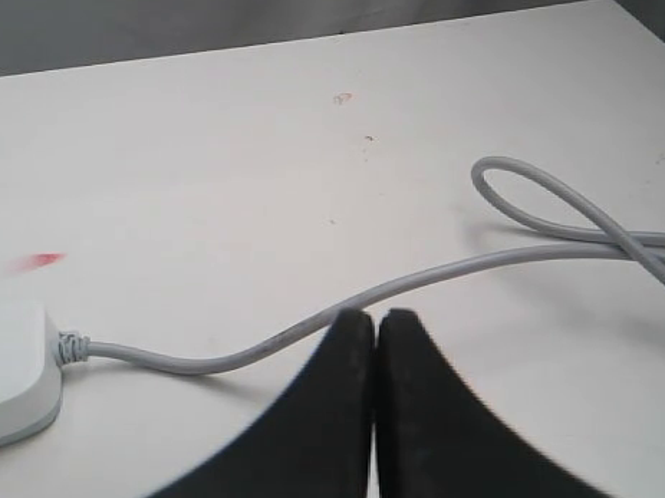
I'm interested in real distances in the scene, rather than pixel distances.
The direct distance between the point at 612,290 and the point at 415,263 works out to 11 centimeters.
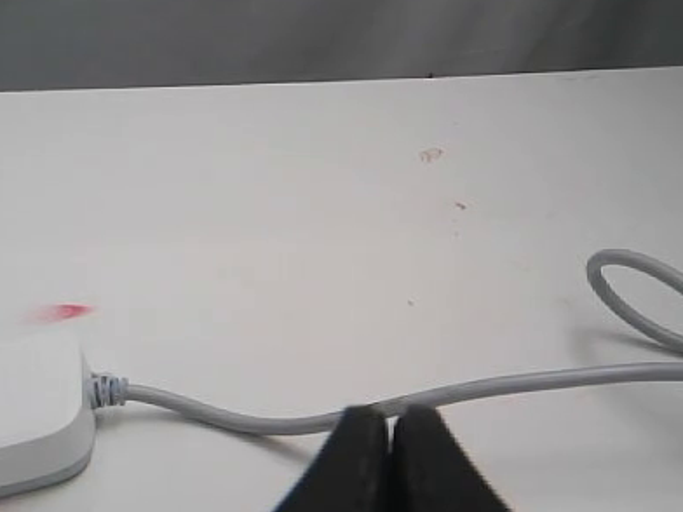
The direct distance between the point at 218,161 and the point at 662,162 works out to 29 centimeters.
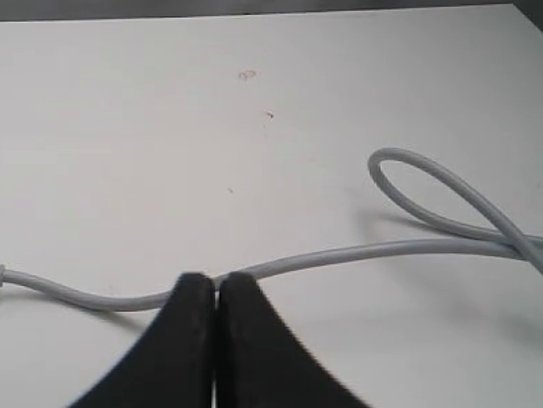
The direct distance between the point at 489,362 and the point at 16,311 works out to 24 centimeters.
